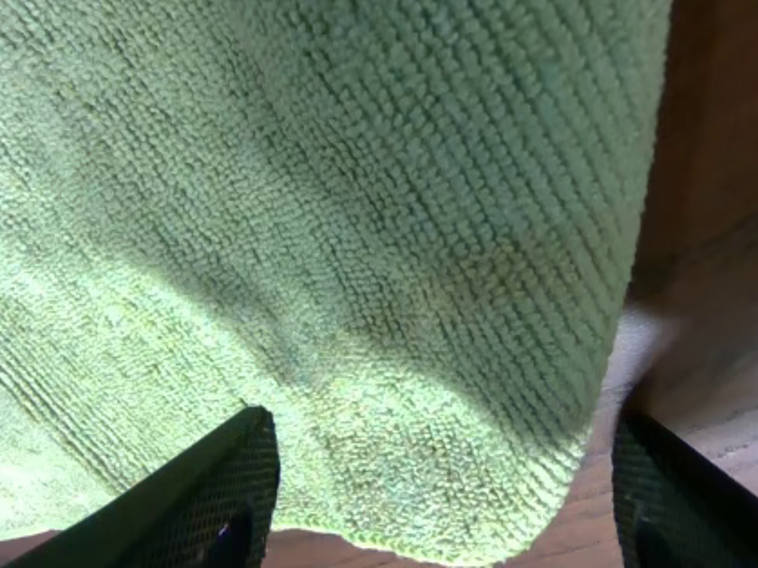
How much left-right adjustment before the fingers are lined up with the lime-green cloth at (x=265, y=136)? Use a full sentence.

Relative to the jaws, the side-to-side position of the lime-green cloth at (x=265, y=136) is 2 centimeters to the left.

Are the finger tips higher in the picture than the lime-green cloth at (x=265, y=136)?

No.

